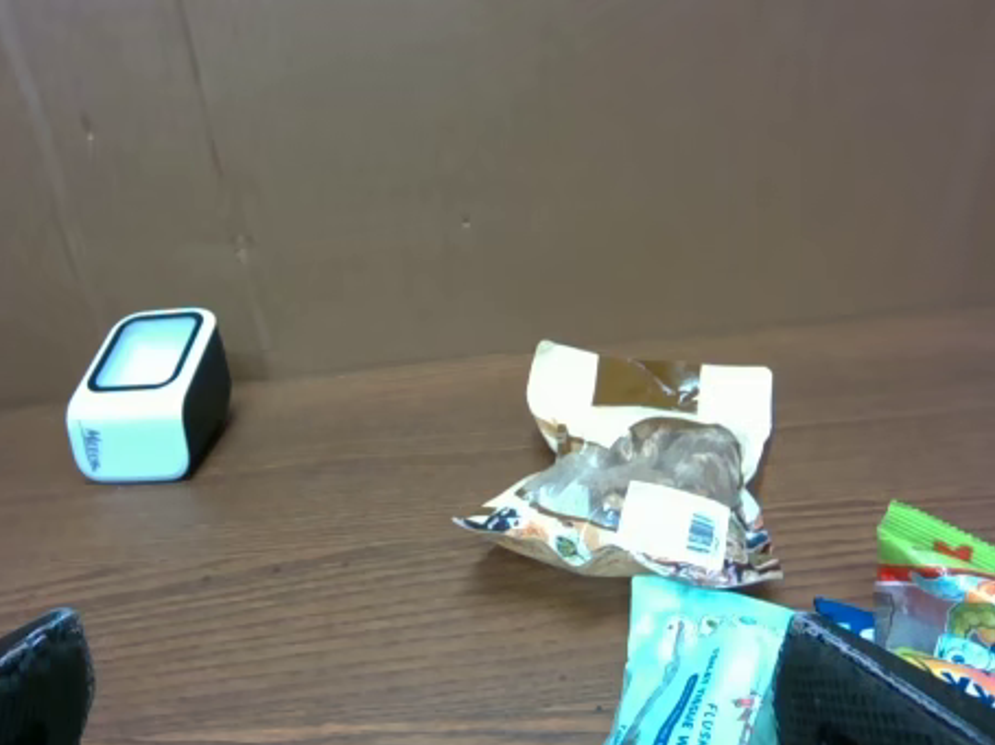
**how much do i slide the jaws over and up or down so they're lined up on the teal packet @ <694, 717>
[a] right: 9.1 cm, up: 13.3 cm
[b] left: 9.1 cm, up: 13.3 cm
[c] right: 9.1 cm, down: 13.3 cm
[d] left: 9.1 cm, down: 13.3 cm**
[c] right: 9.1 cm, down: 13.3 cm

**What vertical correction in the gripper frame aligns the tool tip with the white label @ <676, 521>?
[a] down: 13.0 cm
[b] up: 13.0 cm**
[a] down: 13.0 cm

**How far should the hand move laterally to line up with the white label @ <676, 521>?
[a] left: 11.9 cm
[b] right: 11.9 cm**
[b] right: 11.9 cm

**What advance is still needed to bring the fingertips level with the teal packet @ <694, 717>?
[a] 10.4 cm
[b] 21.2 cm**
[a] 10.4 cm

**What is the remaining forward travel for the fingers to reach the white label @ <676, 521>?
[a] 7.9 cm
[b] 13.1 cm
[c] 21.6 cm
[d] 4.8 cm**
[c] 21.6 cm

